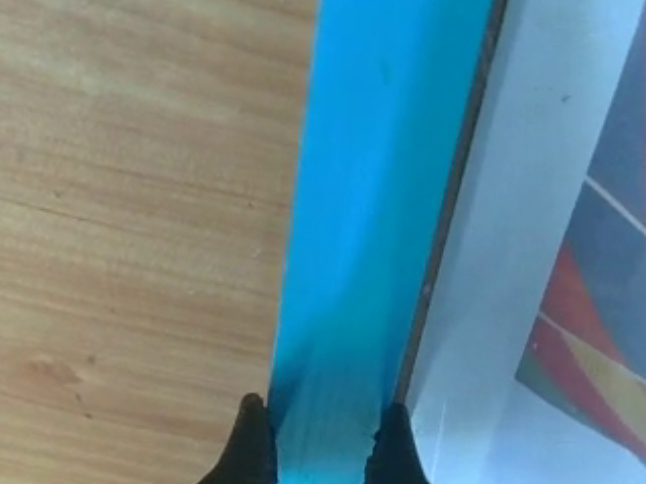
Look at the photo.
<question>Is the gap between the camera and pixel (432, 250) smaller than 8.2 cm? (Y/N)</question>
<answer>N</answer>
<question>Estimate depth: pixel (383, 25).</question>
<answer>approximately 11.9 cm</answer>
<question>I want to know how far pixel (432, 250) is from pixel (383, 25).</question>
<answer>approximately 3.9 cm</answer>
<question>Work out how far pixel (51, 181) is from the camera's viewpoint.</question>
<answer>approximately 14.6 cm</answer>
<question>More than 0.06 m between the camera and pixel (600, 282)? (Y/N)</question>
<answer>Y</answer>
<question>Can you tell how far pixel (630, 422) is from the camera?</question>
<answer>approximately 15.2 cm</answer>
